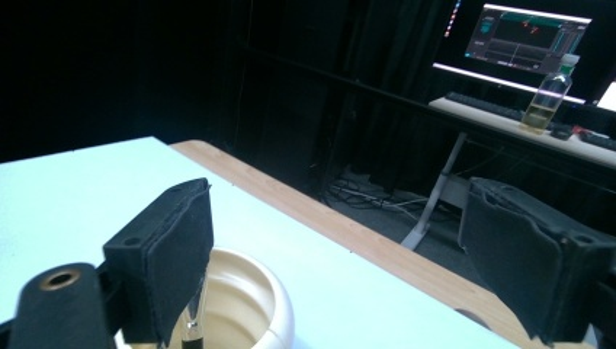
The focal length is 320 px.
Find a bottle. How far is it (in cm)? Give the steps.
Position in the image: (557, 83)
Edges: (541, 87), (561, 98)
Span in pixels = sqrt((561 - 541)**2 + (98 - 87)**2) = 23 px
Actual span ~ 6.8 cm
Distance = focal length * actual span / span in pixels = 320 * 6.8 / 23 = 94.6 cm
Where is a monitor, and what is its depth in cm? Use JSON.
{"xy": [507, 39], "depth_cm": 128.3}
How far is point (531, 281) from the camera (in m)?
0.07
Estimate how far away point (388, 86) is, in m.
1.96
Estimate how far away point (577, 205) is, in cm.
143.5
